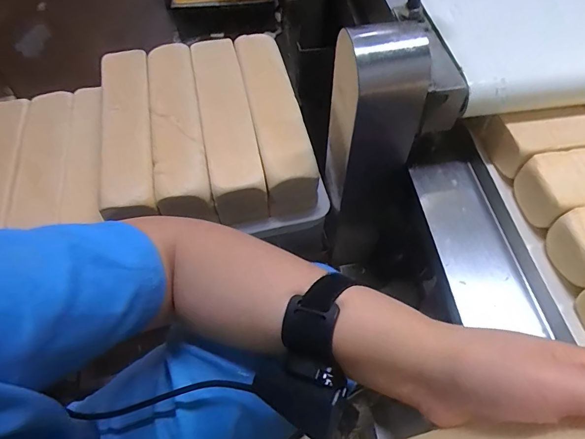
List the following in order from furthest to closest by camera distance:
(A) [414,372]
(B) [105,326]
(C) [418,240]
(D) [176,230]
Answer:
(C) [418,240]
(D) [176,230]
(B) [105,326]
(A) [414,372]

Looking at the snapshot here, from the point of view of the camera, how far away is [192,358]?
1.119ft

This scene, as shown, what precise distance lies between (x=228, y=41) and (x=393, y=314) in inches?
25.05

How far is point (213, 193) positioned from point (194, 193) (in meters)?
0.025

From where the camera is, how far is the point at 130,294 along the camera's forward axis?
0.884ft

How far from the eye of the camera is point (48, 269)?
0.755 ft

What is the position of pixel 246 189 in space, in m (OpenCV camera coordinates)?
(-0.063, -0.042, 0.539)

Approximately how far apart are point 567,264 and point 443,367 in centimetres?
27.6

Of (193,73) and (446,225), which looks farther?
(193,73)

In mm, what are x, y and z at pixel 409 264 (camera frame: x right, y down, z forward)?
(183, 70, 607)

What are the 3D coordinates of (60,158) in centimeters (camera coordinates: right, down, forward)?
(-47.5, -12.5, 79.6)

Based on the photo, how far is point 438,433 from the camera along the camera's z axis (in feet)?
0.744

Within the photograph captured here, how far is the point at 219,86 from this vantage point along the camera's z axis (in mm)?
747

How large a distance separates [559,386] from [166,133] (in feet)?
1.822

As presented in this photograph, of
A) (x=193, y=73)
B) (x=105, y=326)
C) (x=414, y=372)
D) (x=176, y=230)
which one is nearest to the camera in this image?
(x=414, y=372)

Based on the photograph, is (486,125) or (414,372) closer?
(414,372)

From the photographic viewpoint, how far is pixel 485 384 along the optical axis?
0.195 m

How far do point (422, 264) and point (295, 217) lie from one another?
8.16 inches

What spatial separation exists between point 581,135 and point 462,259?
203 mm

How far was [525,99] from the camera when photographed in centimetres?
44.8

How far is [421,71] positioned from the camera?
0.401 m

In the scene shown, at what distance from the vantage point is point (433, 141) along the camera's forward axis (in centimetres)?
50.0

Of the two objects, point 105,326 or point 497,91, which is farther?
point 497,91
